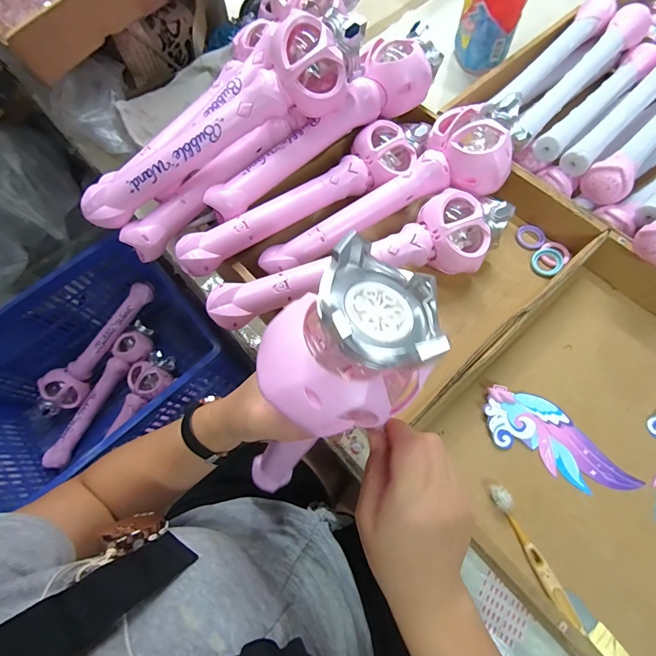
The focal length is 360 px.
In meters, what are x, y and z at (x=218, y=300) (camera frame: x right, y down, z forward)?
(-0.113, -0.028, 0.377)

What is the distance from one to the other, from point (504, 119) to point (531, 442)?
1.256 ft

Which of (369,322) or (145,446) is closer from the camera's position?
(369,322)

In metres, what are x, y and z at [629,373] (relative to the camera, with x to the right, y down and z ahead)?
(0.358, 0.054, 0.431)

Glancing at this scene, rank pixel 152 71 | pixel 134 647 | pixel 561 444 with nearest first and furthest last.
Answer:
pixel 134 647 < pixel 561 444 < pixel 152 71

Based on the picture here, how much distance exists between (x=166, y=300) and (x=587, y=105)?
0.89m

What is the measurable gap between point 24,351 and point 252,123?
704mm

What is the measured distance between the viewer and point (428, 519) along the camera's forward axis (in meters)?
0.22

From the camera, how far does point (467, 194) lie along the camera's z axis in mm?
434

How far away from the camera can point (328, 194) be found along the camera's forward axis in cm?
47.4

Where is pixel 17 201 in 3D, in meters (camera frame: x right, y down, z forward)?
(-0.670, -0.273, 0.784)

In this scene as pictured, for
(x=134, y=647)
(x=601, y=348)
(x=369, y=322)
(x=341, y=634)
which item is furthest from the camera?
(x=601, y=348)

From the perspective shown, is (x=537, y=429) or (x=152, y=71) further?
(x=152, y=71)

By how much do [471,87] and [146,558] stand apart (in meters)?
0.70

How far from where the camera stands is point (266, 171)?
1.494 feet

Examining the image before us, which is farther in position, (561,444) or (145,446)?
(561,444)

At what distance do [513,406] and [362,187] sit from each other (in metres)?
0.33

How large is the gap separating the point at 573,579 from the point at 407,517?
0.886 ft

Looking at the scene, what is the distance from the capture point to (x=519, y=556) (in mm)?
361

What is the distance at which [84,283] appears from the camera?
0.76 metres

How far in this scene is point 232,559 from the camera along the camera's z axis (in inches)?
11.35

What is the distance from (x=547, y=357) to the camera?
1.456 feet

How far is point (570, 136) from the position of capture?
48.3 cm
